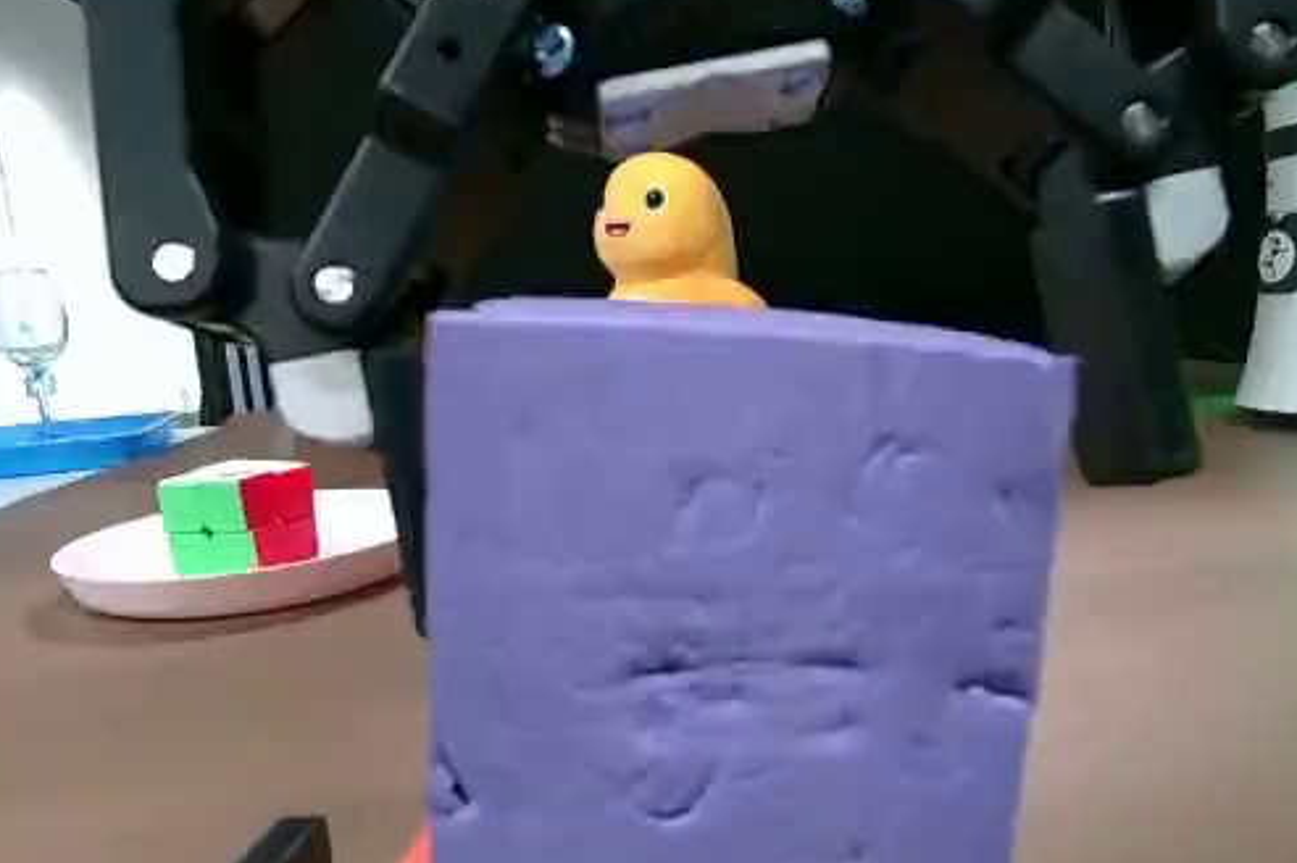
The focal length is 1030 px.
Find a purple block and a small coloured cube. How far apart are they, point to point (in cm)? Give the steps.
Purple block: pixel (737, 543), depth ≈ 9.5 cm
Small coloured cube: pixel (235, 517), depth ≈ 46.2 cm
Gap across the image ≈ 21.2 cm
Depth gap = 46.2 − 9.5 = 36.7 cm
Straight-line distance = √(gap across the image² + depth gap²) = √(21.2² + 36.7²) = 42.4 cm
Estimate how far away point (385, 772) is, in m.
0.284
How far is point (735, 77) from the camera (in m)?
0.155
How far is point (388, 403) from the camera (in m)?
0.142
